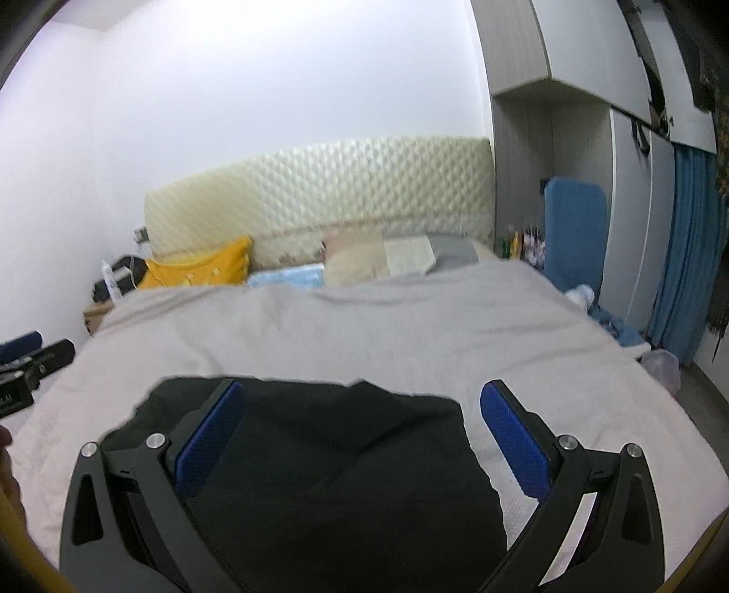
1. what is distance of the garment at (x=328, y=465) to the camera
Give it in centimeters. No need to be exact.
23 centimeters
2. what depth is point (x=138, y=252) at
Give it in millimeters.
1279 millimeters
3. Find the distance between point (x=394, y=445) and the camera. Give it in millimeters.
262 millimeters
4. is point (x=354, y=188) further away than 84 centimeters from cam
yes
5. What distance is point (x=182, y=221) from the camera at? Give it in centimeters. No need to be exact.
112 centimeters
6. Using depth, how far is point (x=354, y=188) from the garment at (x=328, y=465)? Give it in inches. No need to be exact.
42 inches
